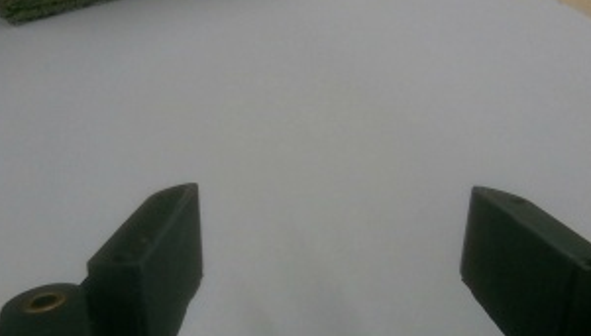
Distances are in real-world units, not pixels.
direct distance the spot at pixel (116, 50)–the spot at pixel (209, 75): 7.5cm
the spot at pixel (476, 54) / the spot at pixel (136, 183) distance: 26.9cm
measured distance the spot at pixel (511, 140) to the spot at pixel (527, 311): 22.2cm
